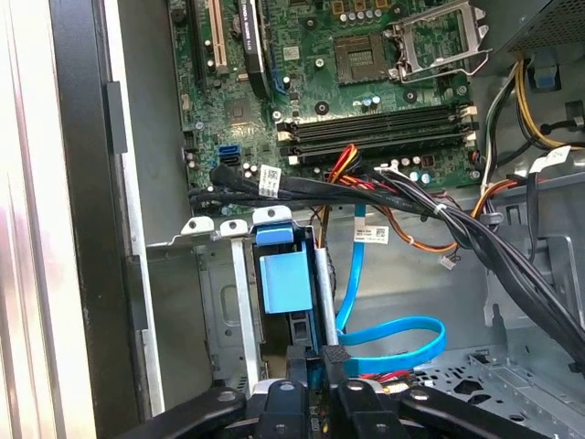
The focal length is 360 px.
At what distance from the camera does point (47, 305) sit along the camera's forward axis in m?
0.329

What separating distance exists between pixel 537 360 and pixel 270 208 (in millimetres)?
243

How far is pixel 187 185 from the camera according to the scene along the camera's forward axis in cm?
30.5

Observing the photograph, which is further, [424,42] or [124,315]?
[424,42]

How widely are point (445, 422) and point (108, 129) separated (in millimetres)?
162

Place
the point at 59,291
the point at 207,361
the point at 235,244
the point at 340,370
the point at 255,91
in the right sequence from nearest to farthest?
the point at 340,370 < the point at 235,244 < the point at 255,91 < the point at 207,361 < the point at 59,291

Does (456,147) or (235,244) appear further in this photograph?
(456,147)

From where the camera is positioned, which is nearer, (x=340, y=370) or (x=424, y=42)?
(x=340, y=370)

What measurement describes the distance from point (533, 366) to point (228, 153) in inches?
11.39

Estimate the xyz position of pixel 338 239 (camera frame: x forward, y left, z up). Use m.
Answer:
(0.317, -0.042, -0.014)

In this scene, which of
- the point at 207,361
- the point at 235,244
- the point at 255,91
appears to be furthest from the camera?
the point at 207,361

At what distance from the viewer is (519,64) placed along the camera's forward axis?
0.291m

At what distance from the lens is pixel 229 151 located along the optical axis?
0.995 feet

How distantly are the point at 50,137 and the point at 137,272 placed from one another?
0.260 metres

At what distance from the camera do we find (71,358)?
0.327 m

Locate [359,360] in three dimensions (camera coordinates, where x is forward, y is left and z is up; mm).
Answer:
(162, -31, -61)

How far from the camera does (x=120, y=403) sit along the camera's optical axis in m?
0.147

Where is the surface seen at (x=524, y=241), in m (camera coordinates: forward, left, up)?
(0.243, -0.158, -0.012)

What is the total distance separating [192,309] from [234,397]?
0.189 metres

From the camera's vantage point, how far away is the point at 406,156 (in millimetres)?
297

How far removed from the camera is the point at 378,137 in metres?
0.297

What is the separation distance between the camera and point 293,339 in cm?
16.7

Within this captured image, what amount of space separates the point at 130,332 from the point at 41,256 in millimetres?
244
